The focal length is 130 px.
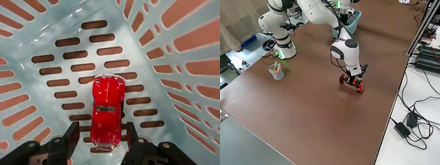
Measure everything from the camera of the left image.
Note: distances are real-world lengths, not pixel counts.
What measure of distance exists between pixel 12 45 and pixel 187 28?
22.2 cm

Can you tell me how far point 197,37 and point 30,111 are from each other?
0.202 metres

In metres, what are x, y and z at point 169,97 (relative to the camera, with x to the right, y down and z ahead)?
(0.081, 0.018, 0.183)

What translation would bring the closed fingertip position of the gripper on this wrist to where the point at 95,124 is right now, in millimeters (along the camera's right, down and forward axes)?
(-11, 1, 14)

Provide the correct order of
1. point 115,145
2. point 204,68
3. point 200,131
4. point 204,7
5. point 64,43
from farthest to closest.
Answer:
point 64,43, point 115,145, point 200,131, point 204,68, point 204,7

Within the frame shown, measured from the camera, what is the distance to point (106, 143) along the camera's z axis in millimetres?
172

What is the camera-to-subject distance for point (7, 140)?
13.9cm

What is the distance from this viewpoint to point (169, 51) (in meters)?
0.112

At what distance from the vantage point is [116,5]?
6.94 inches

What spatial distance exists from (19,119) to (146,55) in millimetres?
179

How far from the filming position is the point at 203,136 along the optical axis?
141 mm

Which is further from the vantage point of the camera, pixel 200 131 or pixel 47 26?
pixel 47 26

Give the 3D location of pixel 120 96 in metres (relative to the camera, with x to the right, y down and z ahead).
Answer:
(0.013, 0.016, 0.175)

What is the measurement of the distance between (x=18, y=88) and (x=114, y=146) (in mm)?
153

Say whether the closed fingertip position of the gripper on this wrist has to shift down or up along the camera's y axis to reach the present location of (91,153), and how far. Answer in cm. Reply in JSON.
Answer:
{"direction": "down", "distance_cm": 6.5}

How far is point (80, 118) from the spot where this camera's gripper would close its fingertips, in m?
0.071

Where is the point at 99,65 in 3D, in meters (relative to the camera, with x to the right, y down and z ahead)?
(-0.018, -0.029, 0.200)

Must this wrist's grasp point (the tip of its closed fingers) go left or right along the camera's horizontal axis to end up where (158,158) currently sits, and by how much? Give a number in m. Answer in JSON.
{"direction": "right", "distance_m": 0.042}

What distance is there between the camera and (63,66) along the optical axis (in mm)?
204

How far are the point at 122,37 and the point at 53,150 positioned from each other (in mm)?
161

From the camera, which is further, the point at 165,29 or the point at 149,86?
the point at 149,86

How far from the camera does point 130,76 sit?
20.0 cm

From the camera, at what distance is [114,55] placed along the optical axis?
7.74 inches

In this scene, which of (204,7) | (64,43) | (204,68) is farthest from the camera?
(64,43)

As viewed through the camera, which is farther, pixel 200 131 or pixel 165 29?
pixel 200 131

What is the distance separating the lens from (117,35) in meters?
0.192
